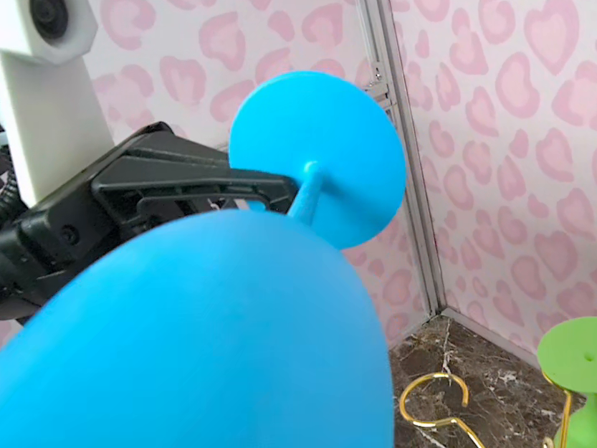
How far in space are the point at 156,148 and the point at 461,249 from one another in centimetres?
66.8

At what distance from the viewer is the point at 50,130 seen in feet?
0.772

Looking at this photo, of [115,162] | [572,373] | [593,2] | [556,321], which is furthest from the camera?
[556,321]

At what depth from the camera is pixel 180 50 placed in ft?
2.270

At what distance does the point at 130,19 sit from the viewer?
2.185 ft

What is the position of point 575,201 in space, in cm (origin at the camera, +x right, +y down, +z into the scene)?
(34.8, -3.1, 55.2)

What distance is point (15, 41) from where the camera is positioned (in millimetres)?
212

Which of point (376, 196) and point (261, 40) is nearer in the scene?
point (376, 196)

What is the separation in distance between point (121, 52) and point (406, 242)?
50.3 centimetres

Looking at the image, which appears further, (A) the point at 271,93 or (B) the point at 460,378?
(B) the point at 460,378

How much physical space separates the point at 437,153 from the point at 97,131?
0.609 metres

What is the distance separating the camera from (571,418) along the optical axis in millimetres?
329

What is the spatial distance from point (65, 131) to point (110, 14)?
46.6 centimetres

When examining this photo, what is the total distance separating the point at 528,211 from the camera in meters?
0.634

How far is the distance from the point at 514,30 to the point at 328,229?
1.544 ft

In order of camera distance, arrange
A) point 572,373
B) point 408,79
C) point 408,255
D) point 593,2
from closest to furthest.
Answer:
point 572,373, point 593,2, point 408,79, point 408,255

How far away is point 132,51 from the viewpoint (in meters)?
0.673

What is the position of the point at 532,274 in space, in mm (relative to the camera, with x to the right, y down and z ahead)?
(353, 68, 669)

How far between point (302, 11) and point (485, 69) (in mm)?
269

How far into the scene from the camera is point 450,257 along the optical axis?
2.805ft

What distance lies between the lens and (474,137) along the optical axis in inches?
26.91

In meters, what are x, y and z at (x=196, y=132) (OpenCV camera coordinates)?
(-0.122, -0.108, 0.717)
